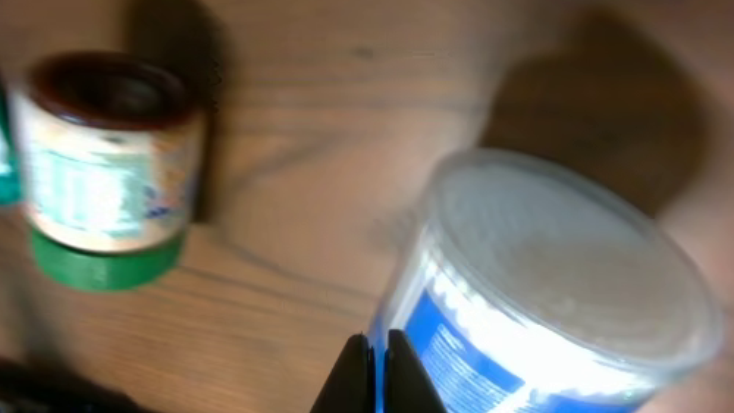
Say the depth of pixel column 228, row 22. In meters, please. 0.191 meters.
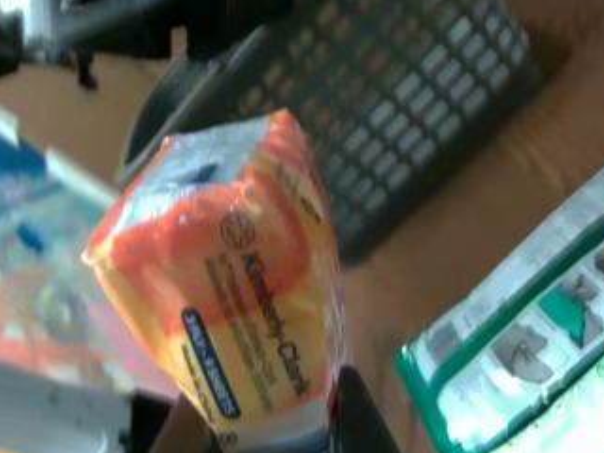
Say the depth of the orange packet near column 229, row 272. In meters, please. 0.070 meters.
